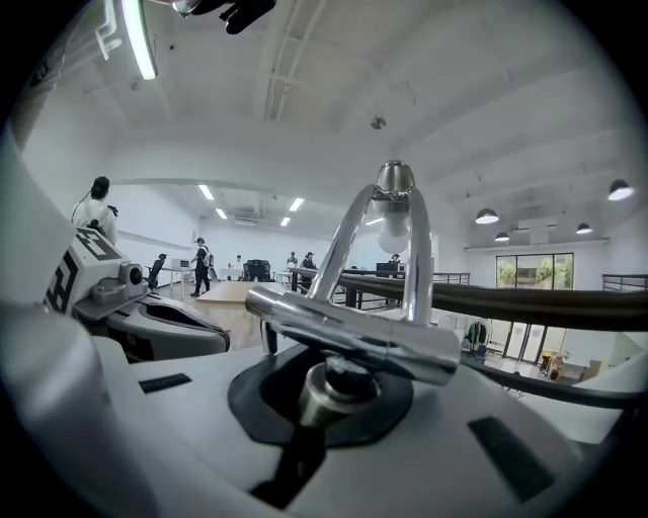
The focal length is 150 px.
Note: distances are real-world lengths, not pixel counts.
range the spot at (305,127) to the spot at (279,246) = 4.82 m
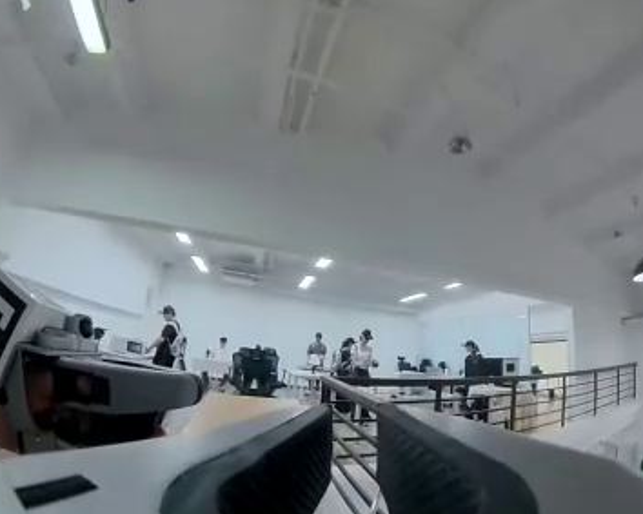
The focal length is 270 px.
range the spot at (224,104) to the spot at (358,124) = 1.49 m
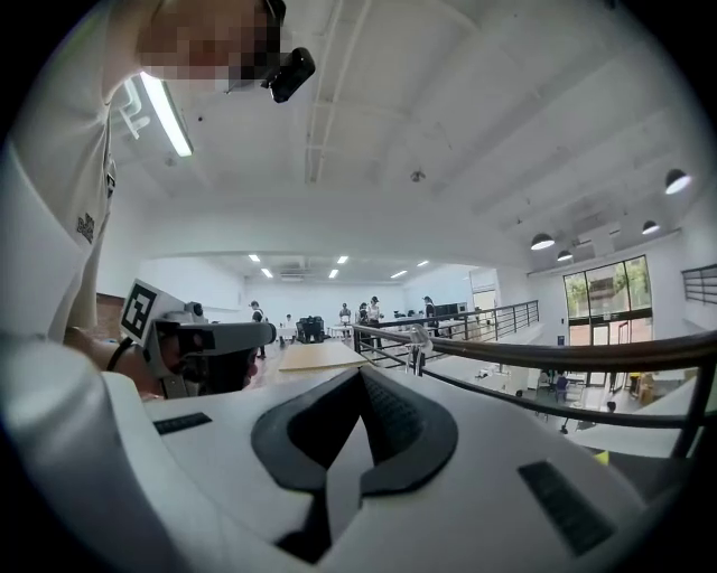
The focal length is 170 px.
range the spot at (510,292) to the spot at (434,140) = 5.00 m
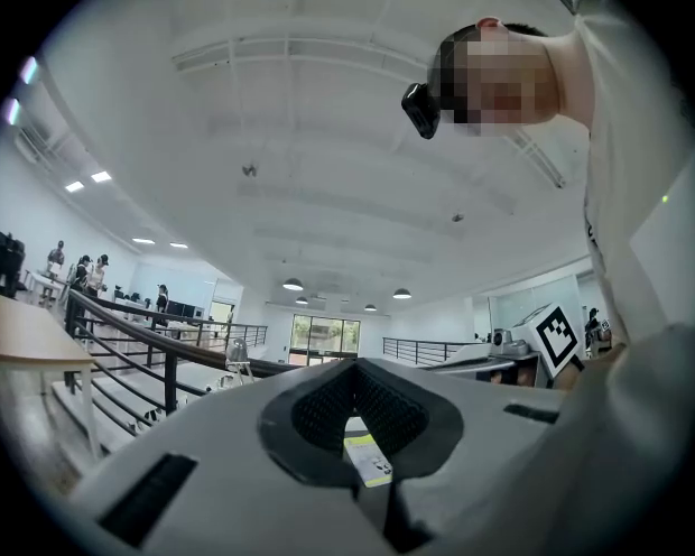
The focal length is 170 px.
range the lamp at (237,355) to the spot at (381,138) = 2.88 m
